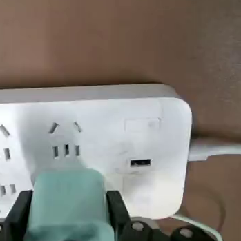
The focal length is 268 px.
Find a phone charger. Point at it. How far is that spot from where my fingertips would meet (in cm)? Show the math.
Where the fingertips would meet: pixel (72, 201), depth ≈ 15.6 cm
Phone charger: pixel (69, 206), depth ≈ 13.0 cm
Forward = object depth - fingertip depth = 13.0 - 15.6 = -2.6 cm
Right of the fingertips ≈ 0.0 cm
Down from the fingertips ≈ -0.6 cm
Total distance = √(forward² + right² + down²) = √((-2.6)² + 0.0² + (-0.6)²) = 2.7 cm
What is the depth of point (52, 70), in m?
0.166
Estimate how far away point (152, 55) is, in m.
0.166
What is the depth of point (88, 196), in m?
0.137
